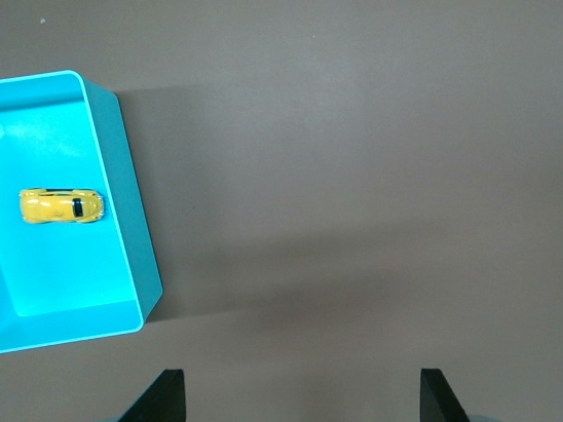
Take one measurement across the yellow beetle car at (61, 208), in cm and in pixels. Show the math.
Physical size ≈ 4.3 cm
Endpoints: (61, 189), (61, 221)
Size in the image = 221 − 189 = 32 px
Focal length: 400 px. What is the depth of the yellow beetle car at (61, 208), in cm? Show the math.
Depth = focal length × physical size / size in the image = 400 × 4.3 / 32 = 53.8 cm
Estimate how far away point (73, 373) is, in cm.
61.5
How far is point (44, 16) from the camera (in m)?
0.50
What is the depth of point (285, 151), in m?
0.56
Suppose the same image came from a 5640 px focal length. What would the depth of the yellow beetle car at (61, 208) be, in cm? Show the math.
Depth = focal length × physical size / size in the image = 5640 × 4.3 / 32 = 757.9 cm
